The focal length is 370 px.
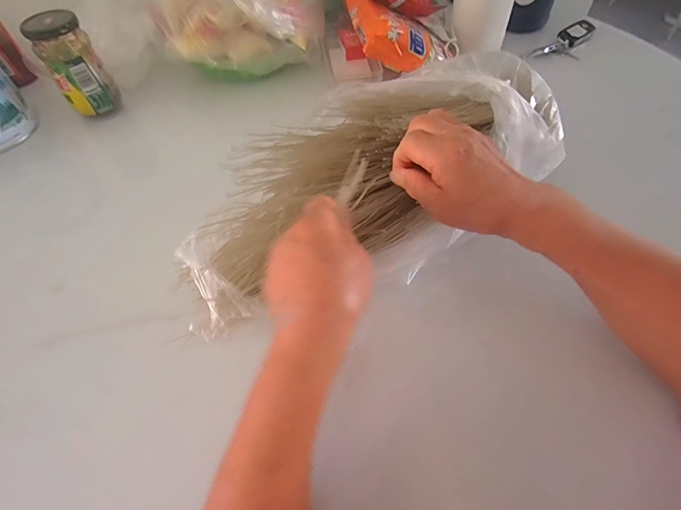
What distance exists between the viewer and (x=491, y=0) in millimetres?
543

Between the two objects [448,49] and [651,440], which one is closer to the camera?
[651,440]

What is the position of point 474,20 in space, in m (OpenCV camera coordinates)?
(0.201, -0.352, 0.558)

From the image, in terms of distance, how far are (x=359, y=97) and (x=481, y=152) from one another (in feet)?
0.474

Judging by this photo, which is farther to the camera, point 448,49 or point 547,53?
point 547,53

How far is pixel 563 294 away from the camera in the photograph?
0.313 m

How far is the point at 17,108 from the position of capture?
1.712 feet

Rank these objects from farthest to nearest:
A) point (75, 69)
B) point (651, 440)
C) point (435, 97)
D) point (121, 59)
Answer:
point (121, 59) → point (75, 69) → point (435, 97) → point (651, 440)

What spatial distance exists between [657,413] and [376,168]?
30.1 centimetres

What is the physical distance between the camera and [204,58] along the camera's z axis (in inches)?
20.38

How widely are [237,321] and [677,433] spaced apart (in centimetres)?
35.0

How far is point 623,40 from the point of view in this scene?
0.614 m

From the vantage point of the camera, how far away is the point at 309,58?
0.541 m

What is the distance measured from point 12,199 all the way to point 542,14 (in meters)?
0.912

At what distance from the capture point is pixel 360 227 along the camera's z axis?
13.52 inches

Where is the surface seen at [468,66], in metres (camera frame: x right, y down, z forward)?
(0.129, -0.190, 0.373)

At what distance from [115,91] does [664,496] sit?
2.497 feet

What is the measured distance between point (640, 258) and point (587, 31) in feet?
1.755

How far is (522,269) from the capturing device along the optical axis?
32.1cm

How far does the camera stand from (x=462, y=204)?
0.290 m

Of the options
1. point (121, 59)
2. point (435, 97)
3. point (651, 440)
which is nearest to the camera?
point (651, 440)

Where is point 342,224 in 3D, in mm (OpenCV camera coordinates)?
(1, -21, 255)

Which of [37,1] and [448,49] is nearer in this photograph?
[448,49]
